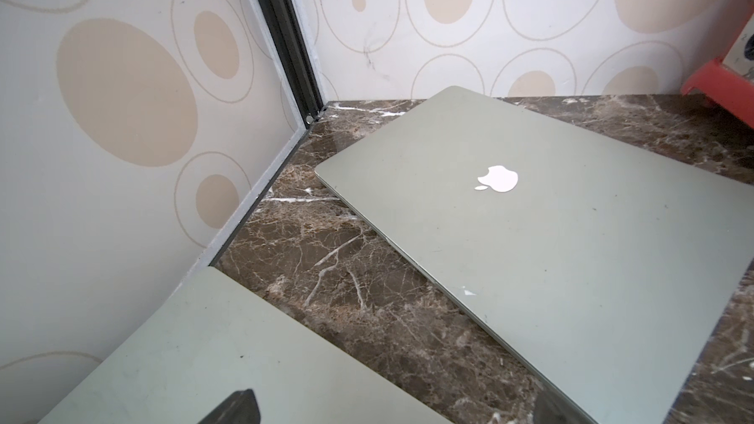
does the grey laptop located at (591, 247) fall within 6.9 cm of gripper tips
no
